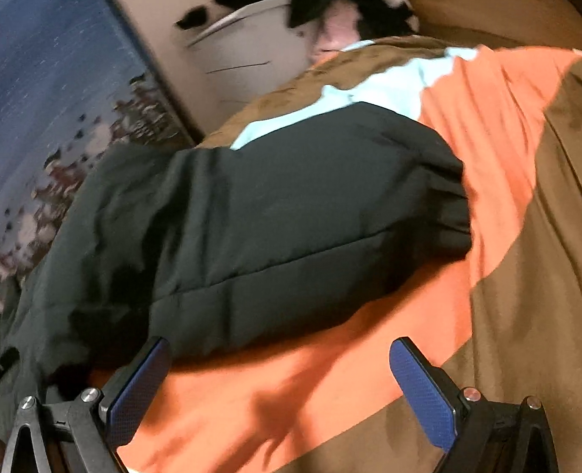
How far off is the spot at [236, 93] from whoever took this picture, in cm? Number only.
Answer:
72.3
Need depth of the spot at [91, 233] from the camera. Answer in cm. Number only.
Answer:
12.4
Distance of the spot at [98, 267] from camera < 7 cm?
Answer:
No.
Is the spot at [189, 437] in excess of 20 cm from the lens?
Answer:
No.
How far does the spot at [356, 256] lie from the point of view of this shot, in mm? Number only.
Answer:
125
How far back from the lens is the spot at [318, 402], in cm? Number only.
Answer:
11.9
